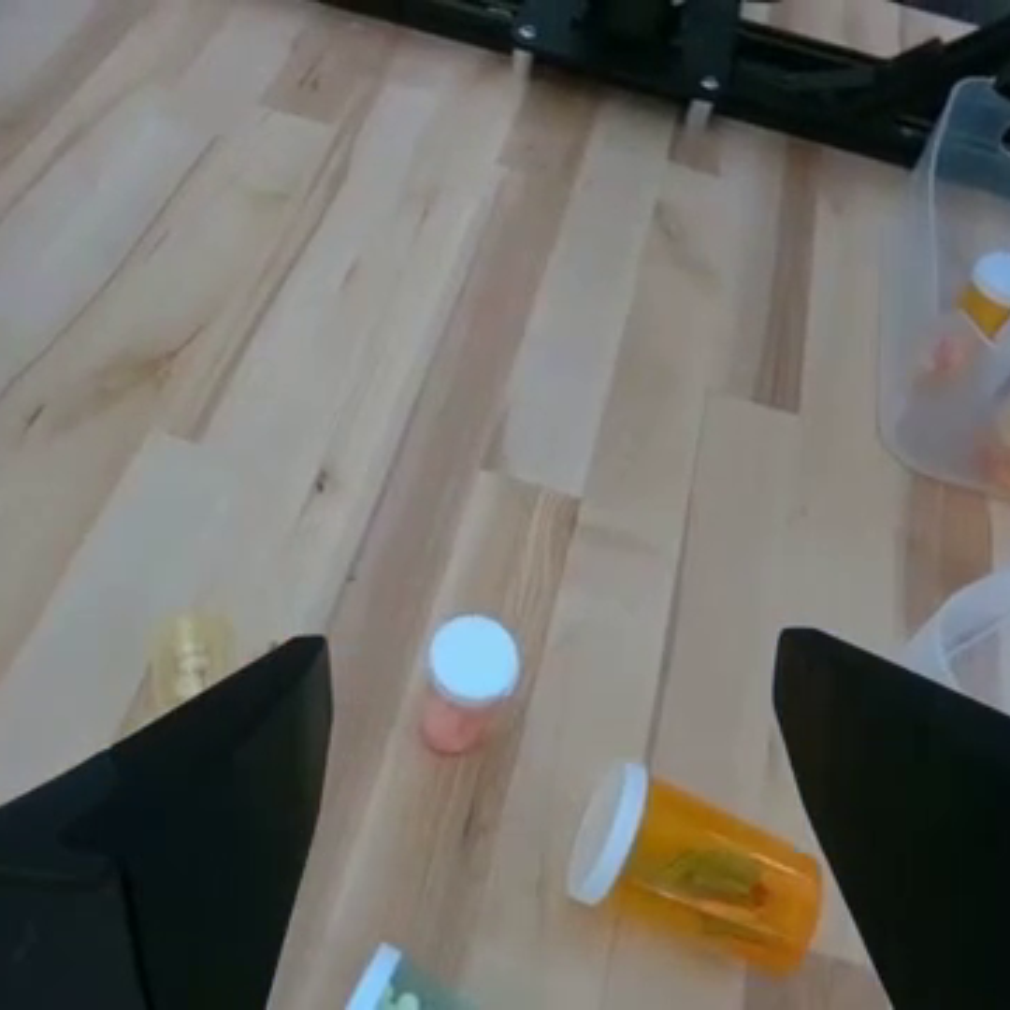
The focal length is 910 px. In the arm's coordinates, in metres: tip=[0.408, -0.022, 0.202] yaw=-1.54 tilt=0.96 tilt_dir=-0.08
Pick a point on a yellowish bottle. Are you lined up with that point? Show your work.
Yellowish bottle: pixel (671, 859)
Where the gripper would land if it went straight down: (403, 954)
Gap right in the picture ≈ 0.077 m
Gap up in the picture ≈ 0.023 m
Picture right, in the arm's axes = (cos(yaw), sin(yaw)) = (cos(-1.54), sin(-1.54)) = (0.031, -1.000)
Picture up, in the arm's axes = (-sin(yaw), cos(yaw)) = (1.000, 0.031)
Move = gap right × picture right + gap up × picture up = 0.077 × (0.031, -1.000) + 0.023 × (1.000, 0.031) = (0.025, -0.076) m
Target = tip + move = (0.408, -0.022) + (0.025, -0.076) = (0.433, -0.098) m
Length of the move = √(0.025² + (-0.076)²) = 0.080 m
Lined up (within 0.02 m)? 0.080 ≥ 0.02, so no
